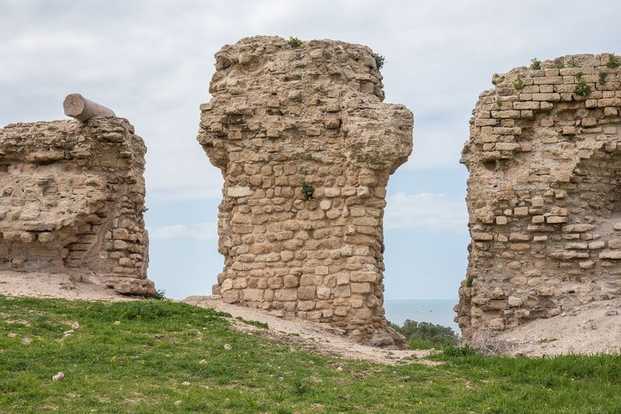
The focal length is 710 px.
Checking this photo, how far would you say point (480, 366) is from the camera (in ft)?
28.7

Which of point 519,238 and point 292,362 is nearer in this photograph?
point 292,362

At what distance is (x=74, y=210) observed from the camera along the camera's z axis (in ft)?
41.5

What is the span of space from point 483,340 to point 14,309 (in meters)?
6.53

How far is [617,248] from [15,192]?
10.5 meters

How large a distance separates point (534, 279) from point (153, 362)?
636cm

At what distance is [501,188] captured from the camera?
1152 centimetres

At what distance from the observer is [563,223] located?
37.3ft

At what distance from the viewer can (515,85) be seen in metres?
11.7

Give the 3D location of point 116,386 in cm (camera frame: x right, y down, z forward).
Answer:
(-185, 172, 681)

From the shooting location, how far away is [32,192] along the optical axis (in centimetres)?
1298

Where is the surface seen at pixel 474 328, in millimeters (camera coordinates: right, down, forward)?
(2652, 1969, 11500)

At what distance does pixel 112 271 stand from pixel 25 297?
97.0 inches

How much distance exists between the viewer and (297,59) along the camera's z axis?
485 inches

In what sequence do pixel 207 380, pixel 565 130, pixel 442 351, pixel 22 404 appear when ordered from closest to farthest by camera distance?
pixel 22 404 → pixel 207 380 → pixel 442 351 → pixel 565 130

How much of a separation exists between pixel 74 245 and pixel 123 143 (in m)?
2.05

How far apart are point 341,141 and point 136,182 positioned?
4.10 m

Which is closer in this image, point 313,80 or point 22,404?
point 22,404

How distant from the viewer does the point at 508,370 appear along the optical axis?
8.30 metres

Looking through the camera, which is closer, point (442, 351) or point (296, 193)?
point (442, 351)

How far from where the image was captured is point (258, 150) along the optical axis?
12227 mm

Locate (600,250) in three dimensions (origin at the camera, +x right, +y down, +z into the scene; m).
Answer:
(4.59, 0.69, 11.27)

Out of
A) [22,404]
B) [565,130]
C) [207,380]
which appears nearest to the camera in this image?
[22,404]
